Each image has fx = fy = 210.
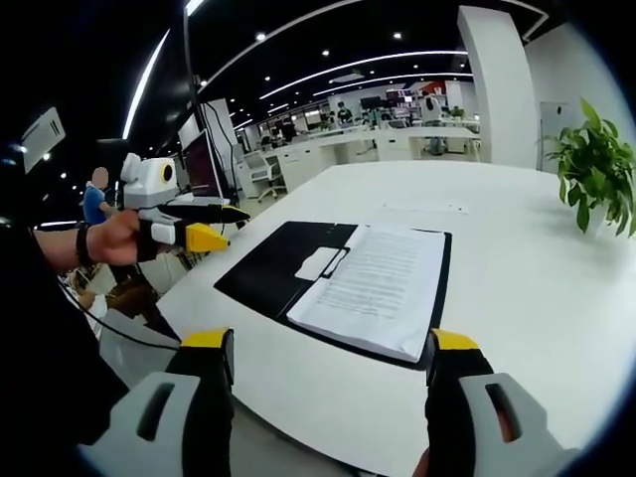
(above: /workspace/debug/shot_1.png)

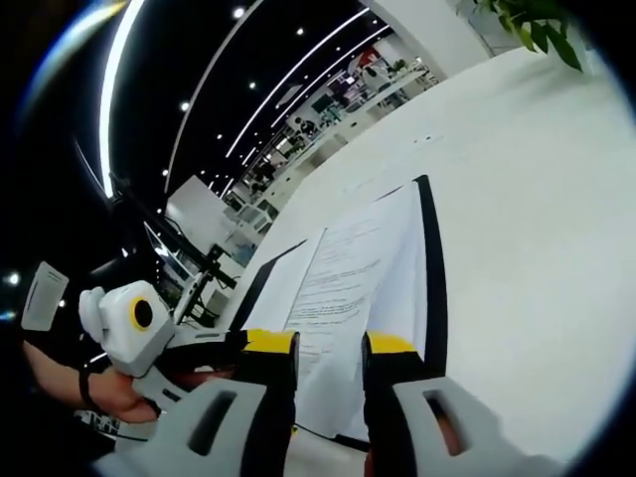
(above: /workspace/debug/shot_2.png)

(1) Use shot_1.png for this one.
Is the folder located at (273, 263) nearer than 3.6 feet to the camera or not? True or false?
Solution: True
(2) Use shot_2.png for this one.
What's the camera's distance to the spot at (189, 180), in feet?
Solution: 13.7 feet
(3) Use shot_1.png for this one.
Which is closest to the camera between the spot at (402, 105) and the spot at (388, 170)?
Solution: The spot at (388, 170)
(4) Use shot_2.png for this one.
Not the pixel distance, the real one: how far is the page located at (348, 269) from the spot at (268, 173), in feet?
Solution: 17.3 feet
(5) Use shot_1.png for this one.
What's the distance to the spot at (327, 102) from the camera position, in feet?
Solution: 16.9 feet
